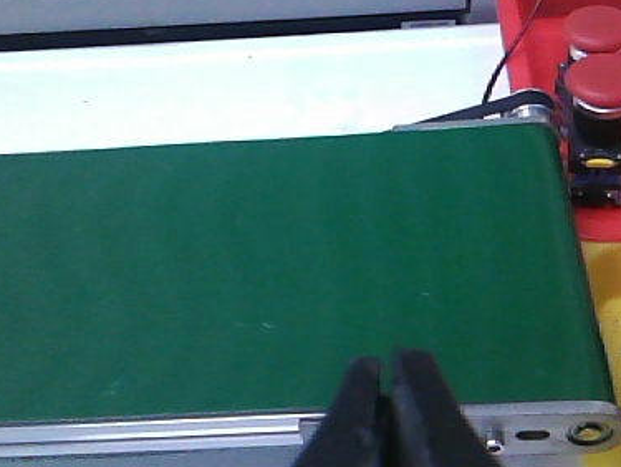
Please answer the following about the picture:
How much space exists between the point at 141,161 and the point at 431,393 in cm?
31.7

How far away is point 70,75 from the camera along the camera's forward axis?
0.585 metres

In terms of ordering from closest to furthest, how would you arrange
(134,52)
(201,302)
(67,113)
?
(201,302), (67,113), (134,52)

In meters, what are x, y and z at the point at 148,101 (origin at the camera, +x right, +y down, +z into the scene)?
(-0.107, -0.088, 0.552)

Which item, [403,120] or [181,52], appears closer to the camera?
[403,120]

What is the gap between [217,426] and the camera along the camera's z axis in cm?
29.9

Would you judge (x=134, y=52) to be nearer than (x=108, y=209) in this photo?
No

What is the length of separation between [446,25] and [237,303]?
321 millimetres

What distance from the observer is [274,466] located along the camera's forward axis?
1.173 ft

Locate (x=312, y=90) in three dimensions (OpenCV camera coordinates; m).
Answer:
(0.001, -0.095, 0.537)

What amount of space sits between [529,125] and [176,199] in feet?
0.547

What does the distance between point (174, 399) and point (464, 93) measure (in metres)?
0.294

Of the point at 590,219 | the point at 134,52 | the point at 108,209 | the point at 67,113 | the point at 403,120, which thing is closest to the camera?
the point at 108,209

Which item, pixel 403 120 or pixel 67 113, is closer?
pixel 403 120

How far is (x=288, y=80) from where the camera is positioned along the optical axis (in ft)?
1.796

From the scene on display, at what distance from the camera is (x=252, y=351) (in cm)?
31.4

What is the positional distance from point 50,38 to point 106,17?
0.168 ft

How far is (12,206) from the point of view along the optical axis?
0.387 m

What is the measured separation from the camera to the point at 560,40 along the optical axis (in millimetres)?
528

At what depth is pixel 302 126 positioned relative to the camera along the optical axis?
51.2cm

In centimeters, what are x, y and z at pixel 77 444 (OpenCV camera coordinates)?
(-8.4, 7.6, 31.1)

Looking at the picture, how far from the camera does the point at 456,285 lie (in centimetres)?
32.0

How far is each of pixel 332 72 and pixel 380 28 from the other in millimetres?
63
